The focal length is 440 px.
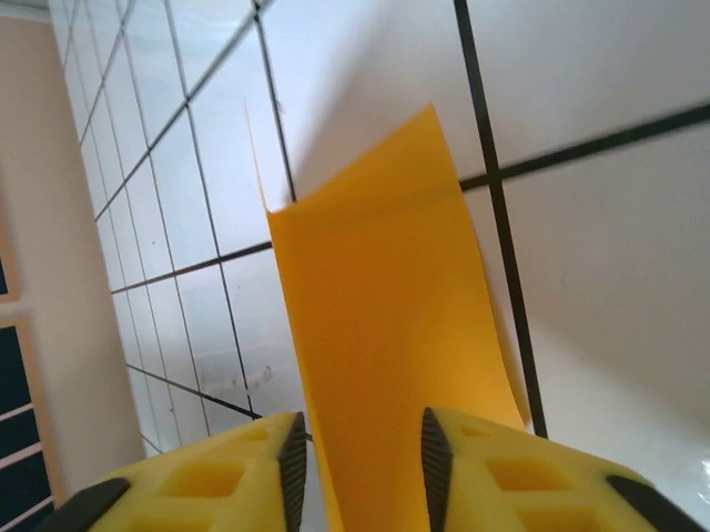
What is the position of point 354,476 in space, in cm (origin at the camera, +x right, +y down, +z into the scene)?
(0.0, 9.0, 19.0)

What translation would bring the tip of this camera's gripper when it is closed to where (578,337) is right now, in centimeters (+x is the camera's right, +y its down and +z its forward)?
(5.3, -1.8, 1.4)

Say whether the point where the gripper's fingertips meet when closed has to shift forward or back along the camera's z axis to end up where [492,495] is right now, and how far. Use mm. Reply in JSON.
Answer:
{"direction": "back", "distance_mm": 35}

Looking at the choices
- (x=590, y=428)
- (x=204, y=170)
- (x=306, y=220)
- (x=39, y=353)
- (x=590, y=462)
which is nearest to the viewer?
(x=590, y=462)

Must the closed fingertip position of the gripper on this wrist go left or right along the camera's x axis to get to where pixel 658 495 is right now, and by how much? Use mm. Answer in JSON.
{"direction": "right", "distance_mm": 39}

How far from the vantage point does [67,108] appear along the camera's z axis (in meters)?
0.609

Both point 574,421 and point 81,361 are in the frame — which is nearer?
point 574,421

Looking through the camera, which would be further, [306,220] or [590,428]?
[306,220]

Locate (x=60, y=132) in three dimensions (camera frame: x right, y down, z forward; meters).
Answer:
(-0.409, -0.192, 0.603)

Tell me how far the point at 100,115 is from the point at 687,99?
1.704 ft

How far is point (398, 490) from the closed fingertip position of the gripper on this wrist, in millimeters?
91

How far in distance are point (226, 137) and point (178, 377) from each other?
0.254 meters

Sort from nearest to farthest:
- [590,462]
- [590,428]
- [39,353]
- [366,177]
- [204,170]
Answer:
[590,462] → [590,428] → [366,177] → [204,170] → [39,353]

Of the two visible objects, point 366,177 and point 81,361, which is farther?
point 81,361

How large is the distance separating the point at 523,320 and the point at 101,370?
64.1cm

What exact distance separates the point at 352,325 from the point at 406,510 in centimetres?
7.3

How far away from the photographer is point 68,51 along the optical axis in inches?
20.79

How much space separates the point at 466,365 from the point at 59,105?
2.294 feet

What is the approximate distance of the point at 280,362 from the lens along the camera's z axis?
0.235 meters

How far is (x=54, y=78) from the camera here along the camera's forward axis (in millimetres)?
606

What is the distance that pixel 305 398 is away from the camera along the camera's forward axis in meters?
0.216

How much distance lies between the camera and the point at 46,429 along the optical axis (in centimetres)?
56.7

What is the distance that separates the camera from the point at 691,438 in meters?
0.092

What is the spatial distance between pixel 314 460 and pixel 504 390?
0.133m

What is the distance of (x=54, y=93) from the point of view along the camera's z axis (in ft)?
1.981

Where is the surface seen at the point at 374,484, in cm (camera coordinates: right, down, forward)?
(0.8, 8.7, 17.8)

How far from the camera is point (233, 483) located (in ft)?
0.241
